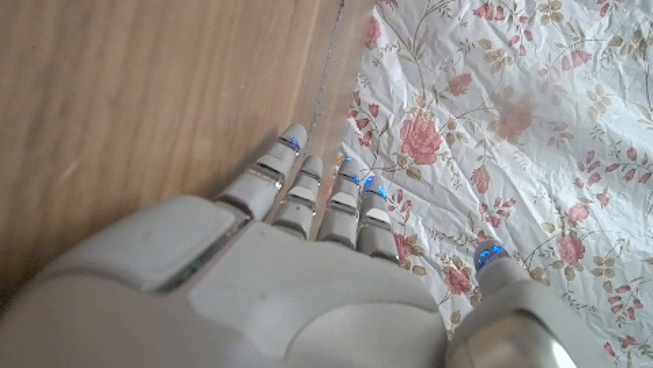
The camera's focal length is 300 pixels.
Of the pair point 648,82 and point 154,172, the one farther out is point 648,82.
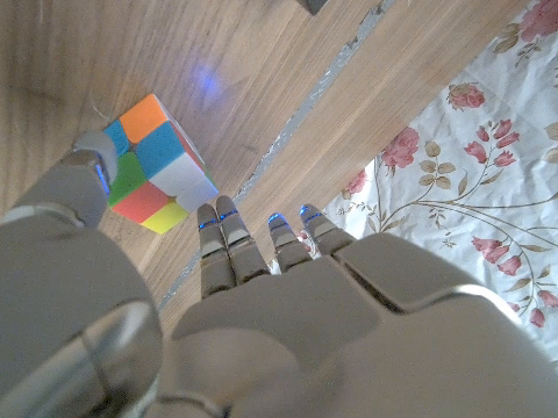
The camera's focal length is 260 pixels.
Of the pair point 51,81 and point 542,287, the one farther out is point 542,287.
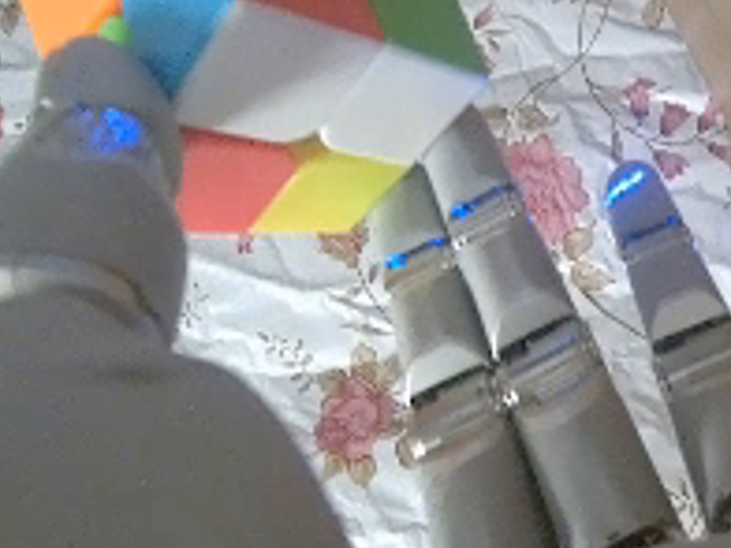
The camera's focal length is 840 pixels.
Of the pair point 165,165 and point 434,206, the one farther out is point 434,206.
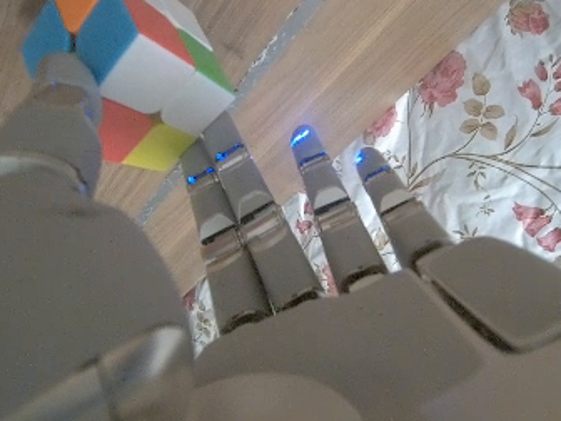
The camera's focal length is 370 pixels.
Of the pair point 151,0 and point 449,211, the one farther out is point 449,211.
